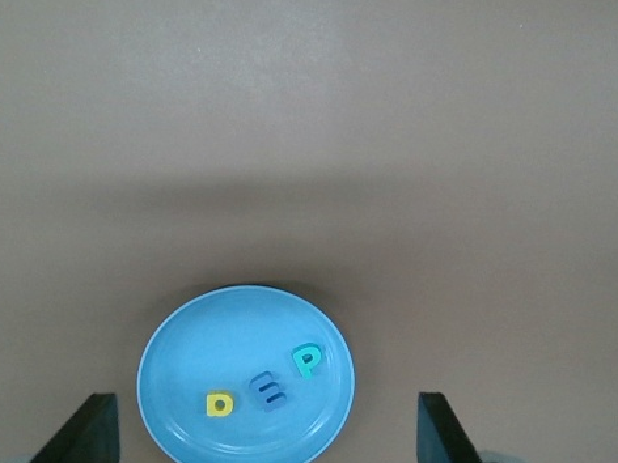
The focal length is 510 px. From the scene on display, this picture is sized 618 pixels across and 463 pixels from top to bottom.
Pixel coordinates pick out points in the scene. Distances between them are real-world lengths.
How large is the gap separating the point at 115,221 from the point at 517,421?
45.1 centimetres

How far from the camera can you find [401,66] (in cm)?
44.1

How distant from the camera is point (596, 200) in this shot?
1.610 feet

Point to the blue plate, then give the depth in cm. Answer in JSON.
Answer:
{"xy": [173, 351], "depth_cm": 47.0}

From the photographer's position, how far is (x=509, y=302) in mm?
506

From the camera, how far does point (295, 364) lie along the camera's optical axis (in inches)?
19.11

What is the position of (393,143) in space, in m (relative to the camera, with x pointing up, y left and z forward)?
(0.080, -0.076, 0.456)

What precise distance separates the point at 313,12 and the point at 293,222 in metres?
0.184

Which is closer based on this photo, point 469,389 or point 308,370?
point 308,370

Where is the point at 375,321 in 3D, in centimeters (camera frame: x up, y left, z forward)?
(-8.6, -6.4, 49.5)

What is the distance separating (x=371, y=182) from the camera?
0.463m

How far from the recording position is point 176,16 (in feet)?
1.350

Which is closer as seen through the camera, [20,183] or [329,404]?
[20,183]

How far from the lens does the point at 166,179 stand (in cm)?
44.2

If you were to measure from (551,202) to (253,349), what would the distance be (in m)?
0.317

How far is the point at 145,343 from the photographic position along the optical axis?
0.475 metres

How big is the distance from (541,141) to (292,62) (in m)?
0.242

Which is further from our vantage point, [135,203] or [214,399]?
[214,399]
